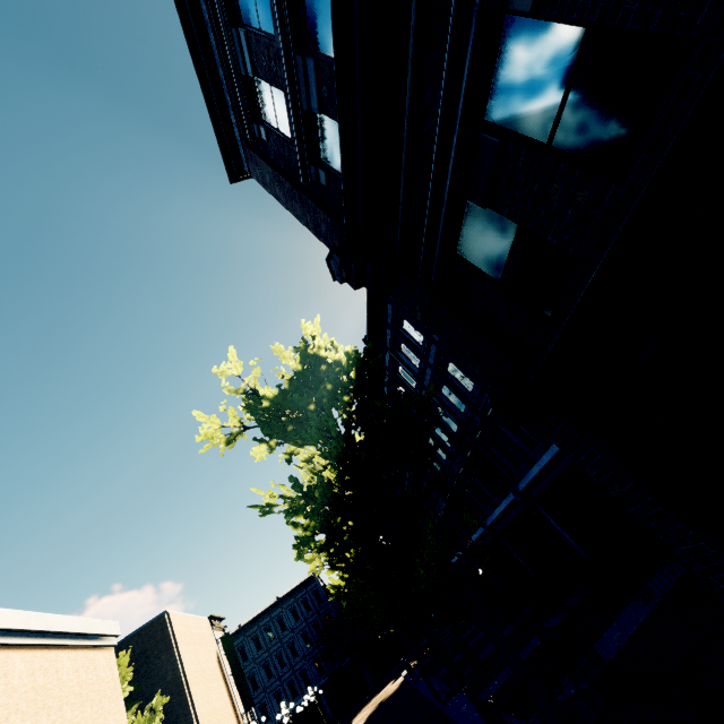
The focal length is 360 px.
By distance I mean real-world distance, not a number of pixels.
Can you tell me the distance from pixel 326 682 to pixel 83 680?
118 ft

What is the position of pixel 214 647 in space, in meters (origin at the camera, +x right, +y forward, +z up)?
(-11.10, 27.22, -21.48)

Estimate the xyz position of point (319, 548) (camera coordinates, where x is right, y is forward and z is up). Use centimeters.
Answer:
(-106, 906, -466)

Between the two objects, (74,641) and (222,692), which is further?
(222,692)

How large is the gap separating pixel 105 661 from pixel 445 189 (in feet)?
72.7

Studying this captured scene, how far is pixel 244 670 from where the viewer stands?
41312 millimetres

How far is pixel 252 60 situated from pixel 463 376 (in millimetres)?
11571

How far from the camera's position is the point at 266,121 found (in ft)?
29.9

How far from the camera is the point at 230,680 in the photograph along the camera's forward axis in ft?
87.6

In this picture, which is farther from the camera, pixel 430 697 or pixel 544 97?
pixel 430 697

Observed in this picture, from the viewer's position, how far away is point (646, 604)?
810 centimetres

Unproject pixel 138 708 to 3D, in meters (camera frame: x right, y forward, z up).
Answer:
(-12.56, 20.34, -19.49)

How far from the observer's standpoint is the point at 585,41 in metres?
3.11

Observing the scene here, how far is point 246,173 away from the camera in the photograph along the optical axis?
1138cm

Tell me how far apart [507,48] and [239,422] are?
888 cm

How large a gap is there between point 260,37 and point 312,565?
92.1ft

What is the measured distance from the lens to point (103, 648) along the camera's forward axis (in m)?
15.8

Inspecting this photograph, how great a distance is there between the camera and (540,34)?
3381mm

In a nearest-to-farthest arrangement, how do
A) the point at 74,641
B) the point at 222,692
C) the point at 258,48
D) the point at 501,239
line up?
the point at 501,239 < the point at 258,48 < the point at 74,641 < the point at 222,692

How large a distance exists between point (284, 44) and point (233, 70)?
3.15 meters

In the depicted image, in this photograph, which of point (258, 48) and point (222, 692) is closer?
point (258, 48)

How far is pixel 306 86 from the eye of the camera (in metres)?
6.50

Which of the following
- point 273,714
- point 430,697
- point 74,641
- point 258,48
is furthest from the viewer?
point 273,714
